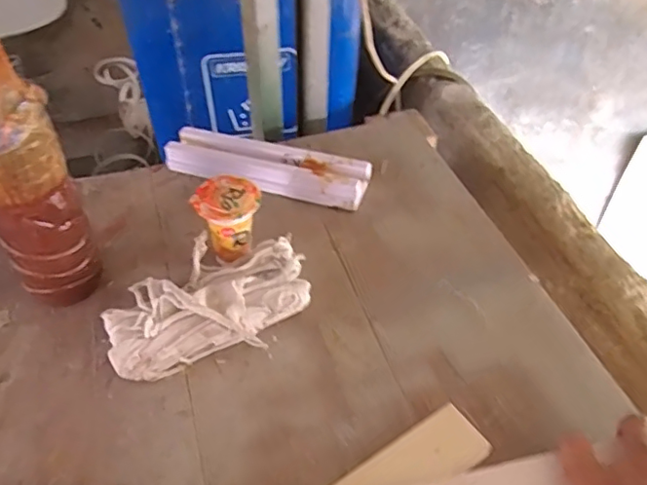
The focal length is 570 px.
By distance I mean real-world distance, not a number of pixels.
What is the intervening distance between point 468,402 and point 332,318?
162 millimetres

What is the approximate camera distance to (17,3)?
0.432 metres

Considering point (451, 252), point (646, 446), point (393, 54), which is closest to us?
point (646, 446)

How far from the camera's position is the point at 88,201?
765mm

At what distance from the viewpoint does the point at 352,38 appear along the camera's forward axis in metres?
1.250

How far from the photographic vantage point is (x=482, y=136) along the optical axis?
1236 mm

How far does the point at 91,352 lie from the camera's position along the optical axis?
588 millimetres

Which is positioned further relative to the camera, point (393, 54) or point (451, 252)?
point (393, 54)

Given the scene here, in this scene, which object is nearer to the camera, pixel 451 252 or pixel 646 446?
pixel 646 446

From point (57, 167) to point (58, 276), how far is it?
0.430 ft

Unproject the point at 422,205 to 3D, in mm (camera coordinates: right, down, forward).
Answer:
(130, -48, 757)

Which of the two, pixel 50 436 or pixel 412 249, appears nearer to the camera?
pixel 50 436

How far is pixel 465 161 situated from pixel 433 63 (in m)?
0.309

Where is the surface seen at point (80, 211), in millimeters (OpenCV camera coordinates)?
(-246, -31, 575)

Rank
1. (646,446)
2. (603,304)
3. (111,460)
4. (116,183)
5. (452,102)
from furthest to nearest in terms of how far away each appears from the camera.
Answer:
(452,102) → (603,304) → (116,183) → (111,460) → (646,446)

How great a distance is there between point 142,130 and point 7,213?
178.8 cm

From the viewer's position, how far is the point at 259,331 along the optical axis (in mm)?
606

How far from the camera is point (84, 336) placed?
0.598 metres

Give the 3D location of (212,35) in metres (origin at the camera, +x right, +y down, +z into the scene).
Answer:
(-0.222, -0.416, 1.149)

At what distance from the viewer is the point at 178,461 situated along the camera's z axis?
51.3 centimetres

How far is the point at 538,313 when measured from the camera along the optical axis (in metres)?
0.635

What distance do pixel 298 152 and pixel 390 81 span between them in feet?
2.123

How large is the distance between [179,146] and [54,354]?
336 millimetres
